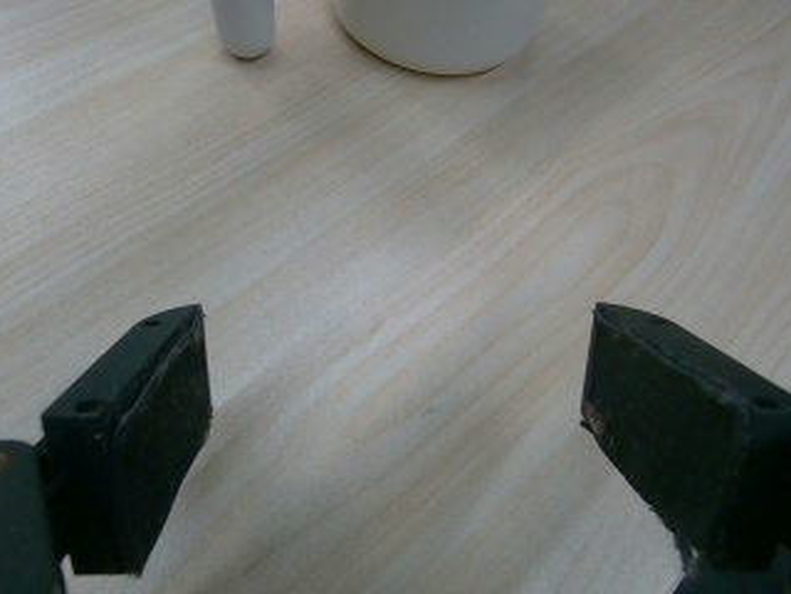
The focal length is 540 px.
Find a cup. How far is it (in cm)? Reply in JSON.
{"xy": [438, 30], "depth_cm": 15.7}
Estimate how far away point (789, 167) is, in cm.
16.9
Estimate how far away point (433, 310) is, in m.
0.133
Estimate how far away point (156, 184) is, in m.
0.143
